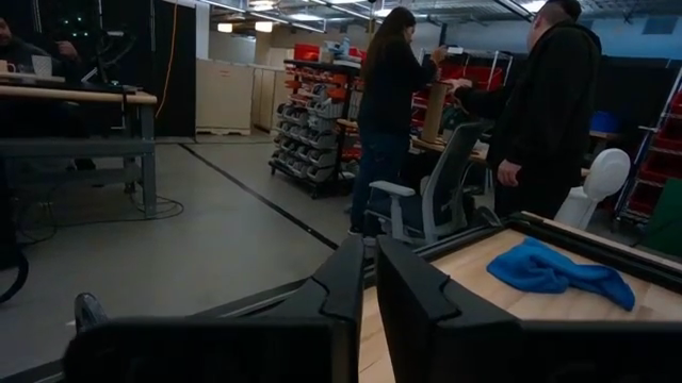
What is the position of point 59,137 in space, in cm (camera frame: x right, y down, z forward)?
(-172.9, -34.8, 207.6)

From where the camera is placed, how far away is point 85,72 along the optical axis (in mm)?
2291

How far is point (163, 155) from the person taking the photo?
4143 mm

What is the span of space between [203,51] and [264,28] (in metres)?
1.056

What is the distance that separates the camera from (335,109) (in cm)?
337.1

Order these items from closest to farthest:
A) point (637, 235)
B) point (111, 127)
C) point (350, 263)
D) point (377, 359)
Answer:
point (350, 263) < point (377, 359) < point (111, 127) < point (637, 235)

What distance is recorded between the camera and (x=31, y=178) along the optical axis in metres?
2.252

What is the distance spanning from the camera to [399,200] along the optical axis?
2021mm

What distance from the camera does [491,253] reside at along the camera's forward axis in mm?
631

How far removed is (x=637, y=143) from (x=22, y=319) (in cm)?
505.9

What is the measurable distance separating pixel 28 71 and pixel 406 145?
243.7cm

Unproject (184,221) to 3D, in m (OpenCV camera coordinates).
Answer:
(-1.188, 0.203, 2.578)

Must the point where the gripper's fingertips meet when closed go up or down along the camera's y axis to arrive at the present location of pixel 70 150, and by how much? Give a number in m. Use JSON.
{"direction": "up", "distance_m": 0.283}

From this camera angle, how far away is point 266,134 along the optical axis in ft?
20.087

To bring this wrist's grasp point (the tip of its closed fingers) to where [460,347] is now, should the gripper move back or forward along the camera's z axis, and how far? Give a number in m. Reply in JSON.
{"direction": "back", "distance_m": 0.059}

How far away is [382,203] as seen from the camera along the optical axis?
212.3 cm

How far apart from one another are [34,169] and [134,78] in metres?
2.468

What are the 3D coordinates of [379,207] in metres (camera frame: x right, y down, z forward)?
(0.226, 0.082, 2.136)

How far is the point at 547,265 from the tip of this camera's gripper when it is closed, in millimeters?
524

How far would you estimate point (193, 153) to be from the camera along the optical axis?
4476mm

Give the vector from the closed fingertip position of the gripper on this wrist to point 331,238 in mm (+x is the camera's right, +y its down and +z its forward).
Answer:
(-98, 323, 2568)

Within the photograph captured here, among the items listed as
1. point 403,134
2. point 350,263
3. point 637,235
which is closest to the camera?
point 350,263

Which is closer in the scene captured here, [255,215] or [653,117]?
[255,215]

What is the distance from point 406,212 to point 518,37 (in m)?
4.469

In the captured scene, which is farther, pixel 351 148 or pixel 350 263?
pixel 351 148

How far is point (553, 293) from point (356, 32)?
18.516 ft

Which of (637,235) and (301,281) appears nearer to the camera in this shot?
(301,281)
